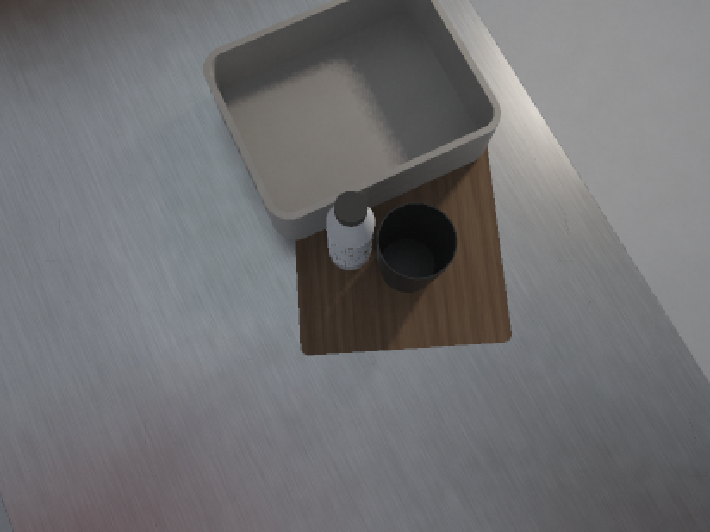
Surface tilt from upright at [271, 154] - 90°
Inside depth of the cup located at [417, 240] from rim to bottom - 92 millimetres
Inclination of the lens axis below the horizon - 75°
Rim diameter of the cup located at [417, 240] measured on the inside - 75 millimetres
